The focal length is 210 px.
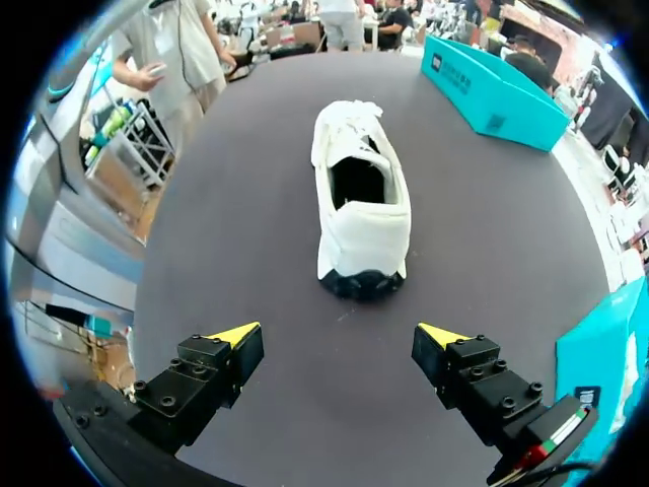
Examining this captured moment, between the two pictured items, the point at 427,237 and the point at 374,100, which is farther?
the point at 374,100

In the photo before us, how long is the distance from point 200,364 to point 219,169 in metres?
0.344

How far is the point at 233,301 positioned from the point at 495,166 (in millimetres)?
460

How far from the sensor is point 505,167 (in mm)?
288

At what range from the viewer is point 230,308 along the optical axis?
0.219 metres

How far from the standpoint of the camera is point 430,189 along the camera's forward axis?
0.270 m

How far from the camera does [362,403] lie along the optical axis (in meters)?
0.173

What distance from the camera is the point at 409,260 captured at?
0.232 metres

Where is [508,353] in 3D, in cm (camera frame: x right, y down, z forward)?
(20.5, 12.6, 17.4)

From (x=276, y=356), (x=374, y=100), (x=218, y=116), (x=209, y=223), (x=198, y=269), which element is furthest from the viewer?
(x=218, y=116)

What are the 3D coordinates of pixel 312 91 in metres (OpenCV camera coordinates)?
(-0.062, -0.370, 0.399)

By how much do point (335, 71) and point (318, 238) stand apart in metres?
0.537

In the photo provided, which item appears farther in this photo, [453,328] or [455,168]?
[455,168]

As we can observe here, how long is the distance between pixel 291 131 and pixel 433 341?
1.245 ft

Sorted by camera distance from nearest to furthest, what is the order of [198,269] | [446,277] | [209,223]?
[446,277] < [198,269] < [209,223]

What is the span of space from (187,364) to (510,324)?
305 millimetres

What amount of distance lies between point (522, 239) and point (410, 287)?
0.205 metres

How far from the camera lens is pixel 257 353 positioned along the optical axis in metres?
0.107

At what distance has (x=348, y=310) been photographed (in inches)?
8.40

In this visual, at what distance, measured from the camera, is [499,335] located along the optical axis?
186mm

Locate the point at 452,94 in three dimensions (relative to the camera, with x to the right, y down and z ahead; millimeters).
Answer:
(271, -370, 357)

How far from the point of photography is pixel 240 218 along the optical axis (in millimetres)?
267

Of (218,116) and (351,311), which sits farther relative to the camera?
(218,116)
